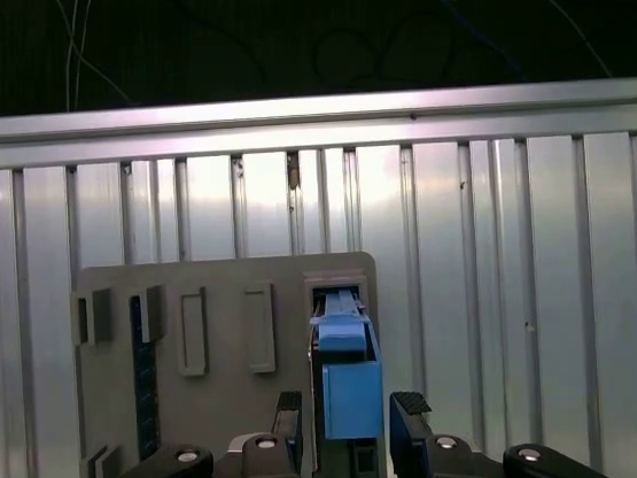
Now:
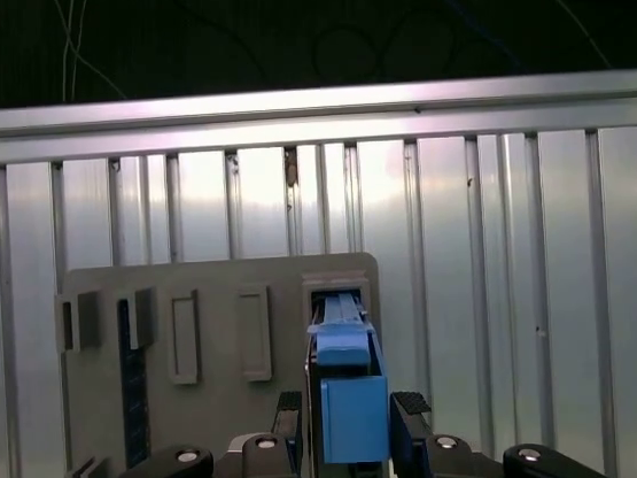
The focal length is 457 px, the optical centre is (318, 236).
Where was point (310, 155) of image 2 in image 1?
[311, 159]
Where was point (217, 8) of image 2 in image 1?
[219, 11]
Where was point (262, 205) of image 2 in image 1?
[265, 206]
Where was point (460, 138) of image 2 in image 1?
[453, 143]
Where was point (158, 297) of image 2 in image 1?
[168, 293]
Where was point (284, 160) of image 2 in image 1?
[286, 164]
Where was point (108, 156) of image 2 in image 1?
[120, 161]
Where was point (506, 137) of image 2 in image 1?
[497, 142]
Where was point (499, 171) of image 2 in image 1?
[490, 175]
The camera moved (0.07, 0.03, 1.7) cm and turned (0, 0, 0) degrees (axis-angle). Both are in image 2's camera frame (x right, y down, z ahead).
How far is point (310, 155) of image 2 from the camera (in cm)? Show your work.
Match in image 1: (311, 159)
Lens distortion: small
With the camera's turn undone = (311, 159) rotated by (0, 0, 0) degrees = (311, 159)
Parallax in y = 159 - 155 = 4 px, too small to triangulate
Depth ≈ 30.4 cm
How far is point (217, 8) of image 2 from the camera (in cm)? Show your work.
Match in image 1: (219, 11)
Lens distortion: small
With the camera's turn undone = (219, 11) rotated by (0, 0, 0) degrees = (219, 11)
Parallax in y = 11 - 8 = 3 px, too small to triangulate
Depth ≈ 114.4 cm
